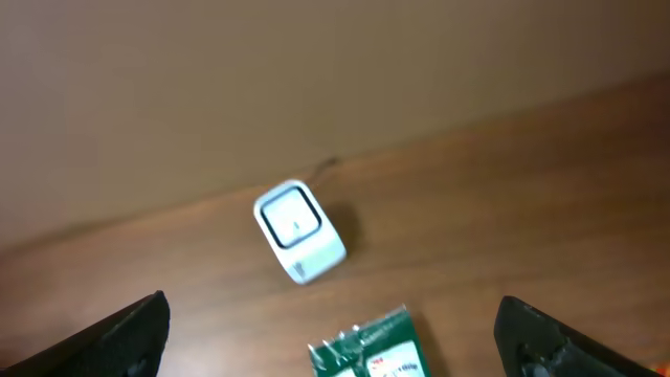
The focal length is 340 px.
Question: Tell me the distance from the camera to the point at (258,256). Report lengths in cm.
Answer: about 55.9 cm

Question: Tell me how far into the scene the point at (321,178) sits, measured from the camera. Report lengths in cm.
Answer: about 62.6 cm

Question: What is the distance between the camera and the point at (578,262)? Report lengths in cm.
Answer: about 41.9 cm

